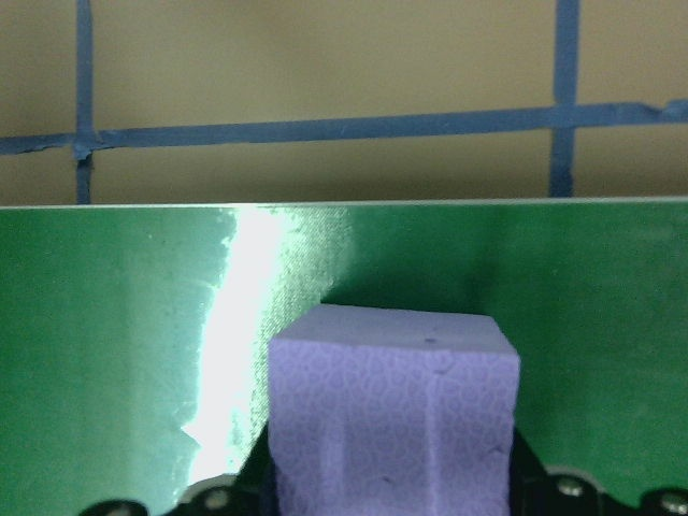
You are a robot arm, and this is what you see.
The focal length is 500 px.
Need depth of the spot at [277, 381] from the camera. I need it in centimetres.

12.9

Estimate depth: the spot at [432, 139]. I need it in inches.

9.1

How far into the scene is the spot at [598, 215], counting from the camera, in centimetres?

15.6

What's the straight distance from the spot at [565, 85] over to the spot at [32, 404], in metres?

0.264

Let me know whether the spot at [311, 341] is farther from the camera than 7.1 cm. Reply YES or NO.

YES.

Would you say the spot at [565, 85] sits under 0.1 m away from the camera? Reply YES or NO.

NO.

